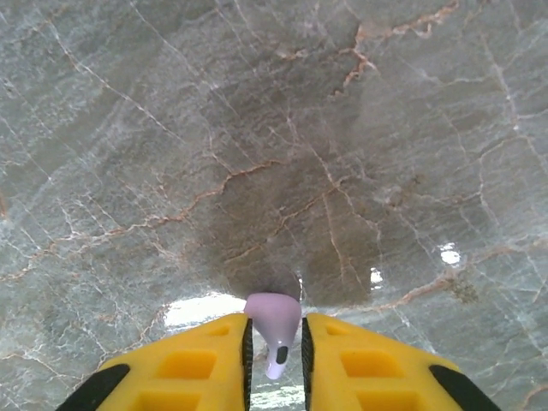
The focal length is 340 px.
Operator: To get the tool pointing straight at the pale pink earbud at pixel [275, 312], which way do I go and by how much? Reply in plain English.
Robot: Getting the TCP in line with the pale pink earbud at pixel [275, 312] takes 0.001 m to the left and 0.003 m up.
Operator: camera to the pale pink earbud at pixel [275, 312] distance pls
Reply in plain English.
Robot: The distance from the camera to the pale pink earbud at pixel [275, 312] is 0.095 m.
